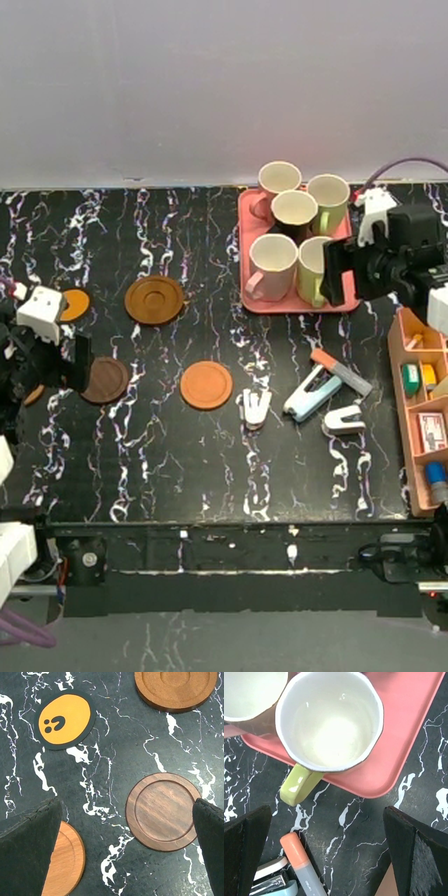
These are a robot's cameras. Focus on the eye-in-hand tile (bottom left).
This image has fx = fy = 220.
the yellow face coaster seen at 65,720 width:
86 mm.
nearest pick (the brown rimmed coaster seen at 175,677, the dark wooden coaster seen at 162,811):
The dark wooden coaster.
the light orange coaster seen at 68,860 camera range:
240 mm.
